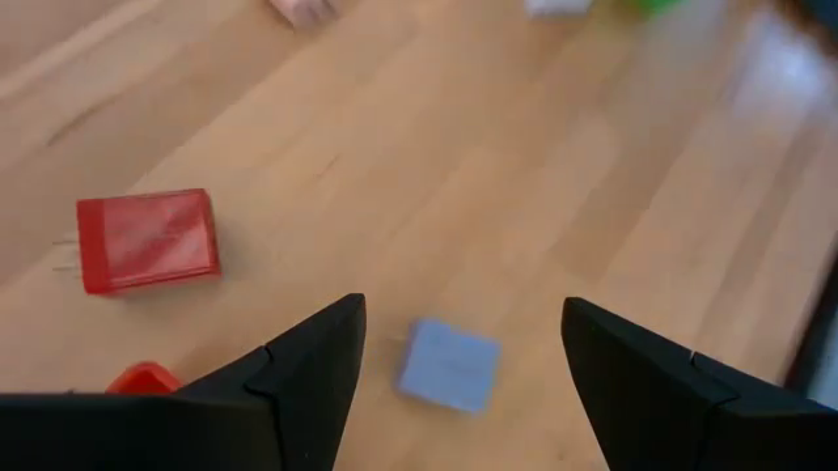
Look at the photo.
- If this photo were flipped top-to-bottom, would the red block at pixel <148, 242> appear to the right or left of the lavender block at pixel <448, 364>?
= left
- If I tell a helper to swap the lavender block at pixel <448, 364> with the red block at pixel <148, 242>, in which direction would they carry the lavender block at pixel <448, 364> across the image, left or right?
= left
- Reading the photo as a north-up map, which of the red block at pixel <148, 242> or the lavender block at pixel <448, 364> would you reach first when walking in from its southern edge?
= the lavender block
